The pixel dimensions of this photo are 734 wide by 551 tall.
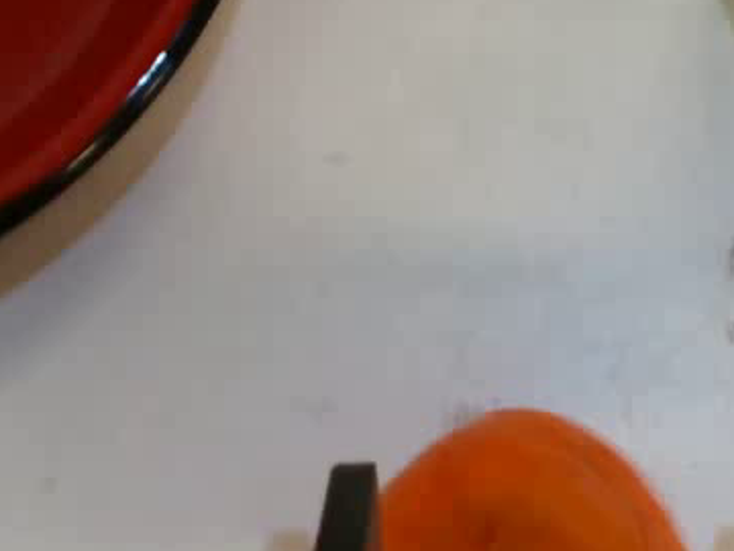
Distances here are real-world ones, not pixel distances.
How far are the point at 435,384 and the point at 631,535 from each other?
6.9 centimetres

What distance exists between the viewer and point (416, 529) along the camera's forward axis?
0.202 m

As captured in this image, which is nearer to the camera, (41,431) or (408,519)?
(408,519)

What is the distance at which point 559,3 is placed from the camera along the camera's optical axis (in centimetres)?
27.7

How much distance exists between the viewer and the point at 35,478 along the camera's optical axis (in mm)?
260

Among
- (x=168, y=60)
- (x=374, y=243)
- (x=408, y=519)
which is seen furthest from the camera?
(x=374, y=243)

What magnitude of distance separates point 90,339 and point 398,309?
0.066 m

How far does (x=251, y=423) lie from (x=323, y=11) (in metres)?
0.094

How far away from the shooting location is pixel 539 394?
0.259m

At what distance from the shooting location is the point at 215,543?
0.839 ft

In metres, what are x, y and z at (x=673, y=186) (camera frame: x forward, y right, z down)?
(0.268, 0.067, -0.019)

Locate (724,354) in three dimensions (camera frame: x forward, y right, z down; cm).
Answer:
(26.0, 7.6, 1.7)

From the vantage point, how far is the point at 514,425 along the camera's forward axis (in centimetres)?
21.1

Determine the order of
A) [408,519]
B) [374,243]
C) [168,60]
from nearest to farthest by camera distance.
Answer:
1. [408,519]
2. [168,60]
3. [374,243]

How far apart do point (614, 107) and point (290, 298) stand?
83 mm

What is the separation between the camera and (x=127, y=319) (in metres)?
0.266

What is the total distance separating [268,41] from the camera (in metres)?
0.278

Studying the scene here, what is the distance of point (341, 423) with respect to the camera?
0.852ft

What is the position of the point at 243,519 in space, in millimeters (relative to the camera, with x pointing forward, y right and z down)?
(257, -25, 51)

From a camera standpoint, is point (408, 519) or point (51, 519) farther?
point (51, 519)

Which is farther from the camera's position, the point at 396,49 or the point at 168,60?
the point at 396,49

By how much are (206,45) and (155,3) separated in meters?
0.028

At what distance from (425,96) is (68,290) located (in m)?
0.088
